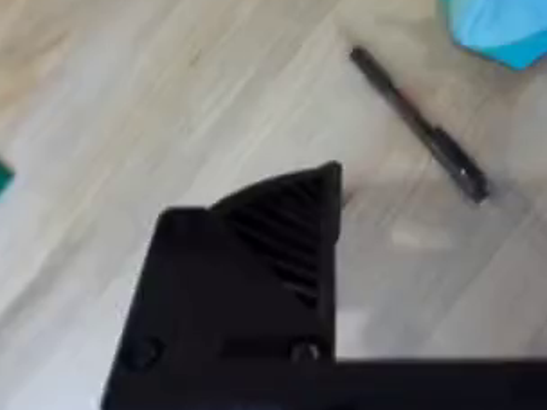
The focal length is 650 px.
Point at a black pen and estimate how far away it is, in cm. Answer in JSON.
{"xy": [447, 151], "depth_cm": 41.0}
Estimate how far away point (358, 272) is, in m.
0.411
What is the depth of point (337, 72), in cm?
43.6
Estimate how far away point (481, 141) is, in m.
0.416
